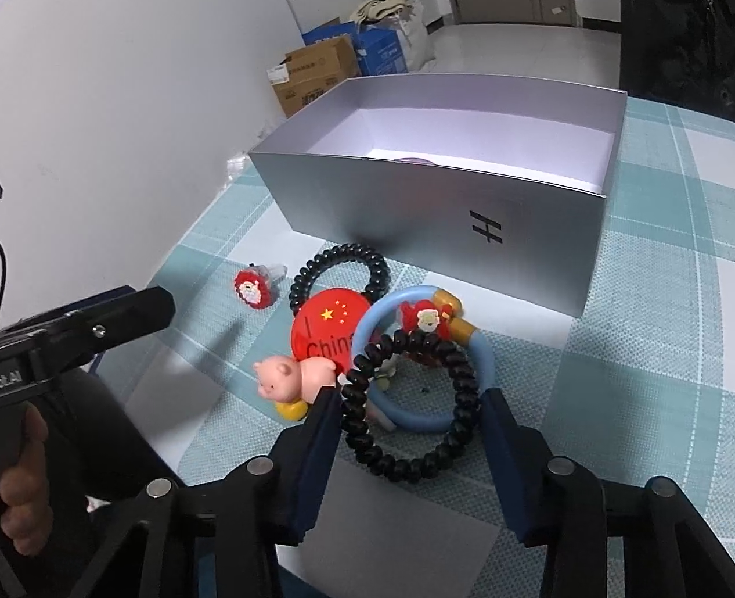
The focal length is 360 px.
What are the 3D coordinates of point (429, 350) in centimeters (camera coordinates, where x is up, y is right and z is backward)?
(-1.9, 2.2, -12.7)

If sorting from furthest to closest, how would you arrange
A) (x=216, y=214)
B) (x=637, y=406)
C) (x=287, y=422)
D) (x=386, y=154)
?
1. (x=216, y=214)
2. (x=386, y=154)
3. (x=287, y=422)
4. (x=637, y=406)

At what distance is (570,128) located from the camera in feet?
0.50

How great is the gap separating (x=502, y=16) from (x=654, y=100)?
2.19 meters

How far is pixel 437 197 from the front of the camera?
0.13m

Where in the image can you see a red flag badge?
(328, 333)

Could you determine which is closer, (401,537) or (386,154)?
(401,537)

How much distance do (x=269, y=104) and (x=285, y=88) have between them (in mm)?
114

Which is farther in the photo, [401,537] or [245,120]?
[245,120]

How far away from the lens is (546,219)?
0.10m

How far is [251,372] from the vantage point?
169 mm

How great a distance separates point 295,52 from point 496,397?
135.8cm

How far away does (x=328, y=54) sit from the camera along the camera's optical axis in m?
0.92

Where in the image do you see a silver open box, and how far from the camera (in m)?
(427,202), 0.131 m

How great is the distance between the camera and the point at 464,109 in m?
0.19

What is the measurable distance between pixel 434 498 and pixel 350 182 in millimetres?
130

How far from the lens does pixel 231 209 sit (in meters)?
0.27

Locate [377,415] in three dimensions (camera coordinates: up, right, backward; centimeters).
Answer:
(-4.2, 0.3, -12.5)

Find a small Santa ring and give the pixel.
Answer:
(253,289)

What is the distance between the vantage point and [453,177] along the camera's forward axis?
11.3cm

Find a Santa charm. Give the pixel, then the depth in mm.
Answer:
(433, 318), 128 mm

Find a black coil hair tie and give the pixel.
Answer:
[340,272]
